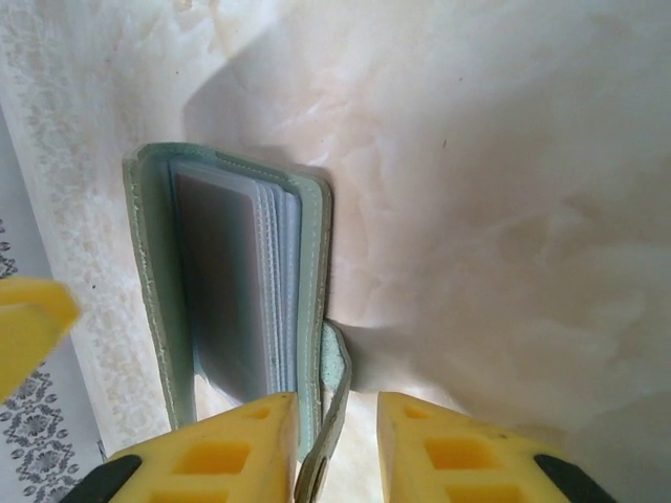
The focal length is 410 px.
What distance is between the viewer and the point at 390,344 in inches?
4.15

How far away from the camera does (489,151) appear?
0.244 ft

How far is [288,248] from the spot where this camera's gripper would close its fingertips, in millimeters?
46

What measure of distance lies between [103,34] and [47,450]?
2.150ft

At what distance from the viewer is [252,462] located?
0.063 meters

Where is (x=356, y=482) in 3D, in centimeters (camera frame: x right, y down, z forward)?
(0.7, 7.3, 13.3)

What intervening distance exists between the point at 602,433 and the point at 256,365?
106mm

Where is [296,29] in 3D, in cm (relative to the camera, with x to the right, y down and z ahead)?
(-1.0, -5.7, 10.3)

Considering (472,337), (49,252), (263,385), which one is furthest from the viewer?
(49,252)

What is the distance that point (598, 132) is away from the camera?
6.1cm

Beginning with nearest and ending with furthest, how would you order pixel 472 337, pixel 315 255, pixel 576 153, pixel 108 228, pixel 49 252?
pixel 576 153, pixel 472 337, pixel 315 255, pixel 108 228, pixel 49 252

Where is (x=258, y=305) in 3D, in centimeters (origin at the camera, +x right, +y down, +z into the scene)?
(-2.5, 1.6, 13.3)

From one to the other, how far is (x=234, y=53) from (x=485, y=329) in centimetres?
10.7

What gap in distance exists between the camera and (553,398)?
0.251 ft

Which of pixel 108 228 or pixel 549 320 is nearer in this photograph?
pixel 549 320

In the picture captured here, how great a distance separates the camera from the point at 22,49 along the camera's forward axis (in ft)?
1.182

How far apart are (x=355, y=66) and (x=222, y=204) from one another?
0.062 meters

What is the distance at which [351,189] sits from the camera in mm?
102

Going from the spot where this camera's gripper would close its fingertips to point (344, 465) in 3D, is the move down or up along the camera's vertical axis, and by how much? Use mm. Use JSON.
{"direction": "down", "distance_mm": 34}

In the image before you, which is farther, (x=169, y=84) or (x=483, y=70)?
(x=169, y=84)

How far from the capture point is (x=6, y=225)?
1.935 ft

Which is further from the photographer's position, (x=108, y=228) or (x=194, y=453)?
(x=108, y=228)

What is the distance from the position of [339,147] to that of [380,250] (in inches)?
1.09

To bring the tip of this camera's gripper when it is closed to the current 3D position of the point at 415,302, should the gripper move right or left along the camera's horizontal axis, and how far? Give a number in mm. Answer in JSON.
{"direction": "right", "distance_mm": 18}

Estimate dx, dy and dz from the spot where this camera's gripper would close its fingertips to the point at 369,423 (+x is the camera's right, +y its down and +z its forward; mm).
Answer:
(9, 14, 27)

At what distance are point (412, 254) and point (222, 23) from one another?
0.095 metres

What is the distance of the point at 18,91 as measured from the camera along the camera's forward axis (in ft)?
1.395
